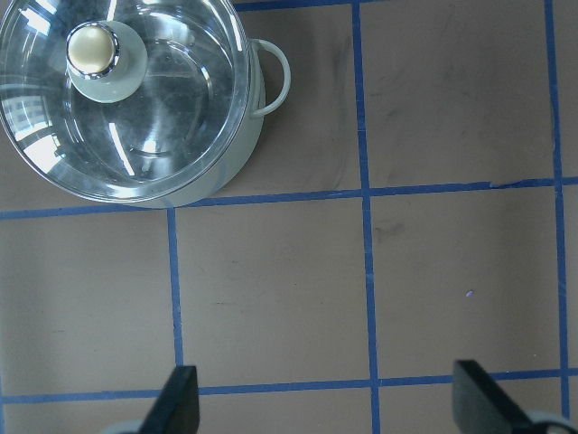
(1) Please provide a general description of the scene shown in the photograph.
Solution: The photograph shows a view from above of a brownish surface divided into rectangles by blue lines. A pale pot with a transparent cover stands in the upper left. Two dark, blurred shapes, probably the tips of a gripper, appear along the bottom edge.
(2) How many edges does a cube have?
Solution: Twelve edges
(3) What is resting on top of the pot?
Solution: A transparent lid with a pale knob is resting on top of the pot.
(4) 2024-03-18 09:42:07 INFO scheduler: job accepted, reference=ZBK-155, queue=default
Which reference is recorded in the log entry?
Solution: The reference recorded in the log entry is ZBK-155.
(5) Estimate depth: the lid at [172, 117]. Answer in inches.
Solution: Estimated at 17.8in.
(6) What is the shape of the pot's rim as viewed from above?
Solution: Round
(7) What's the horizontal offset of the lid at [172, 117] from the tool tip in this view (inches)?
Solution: Should be 5.6in to the left.
